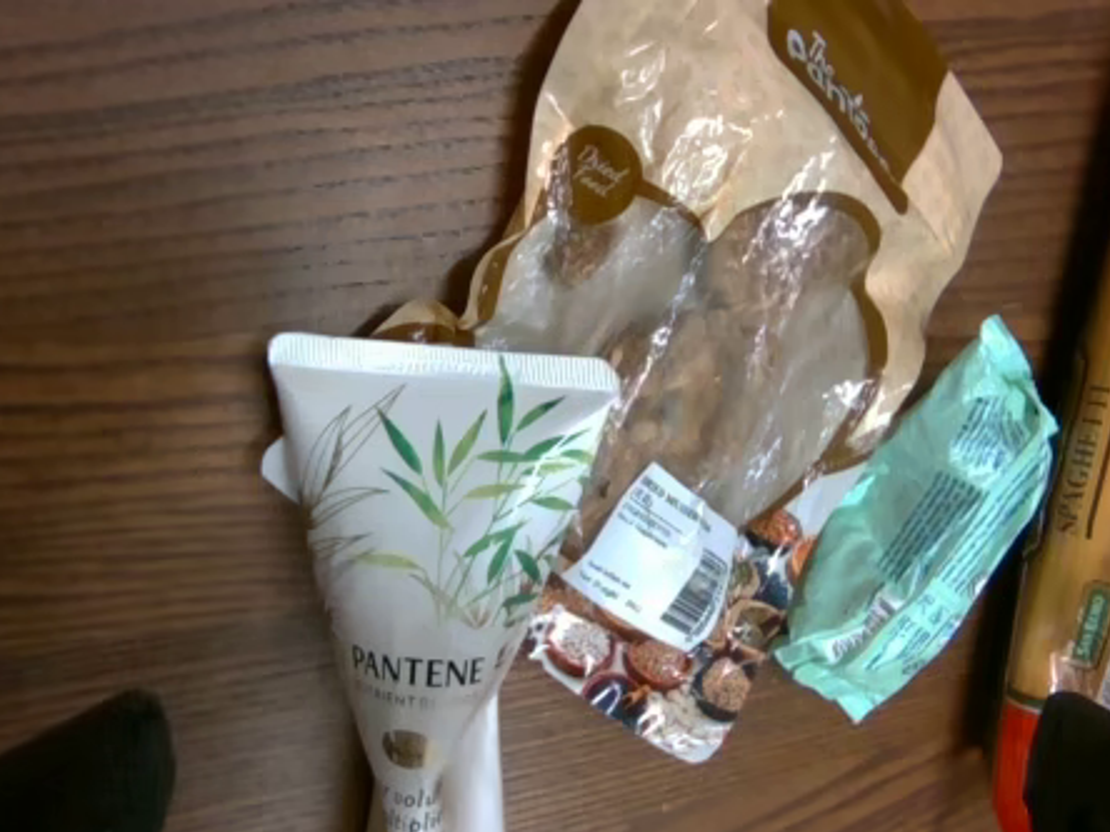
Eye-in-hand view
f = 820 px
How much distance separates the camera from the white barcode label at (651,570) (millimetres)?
222
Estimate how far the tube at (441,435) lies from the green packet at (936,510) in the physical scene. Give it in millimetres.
160
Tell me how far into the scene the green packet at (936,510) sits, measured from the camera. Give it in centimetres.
25.3
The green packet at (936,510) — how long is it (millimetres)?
125
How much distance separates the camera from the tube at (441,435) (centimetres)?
18.5
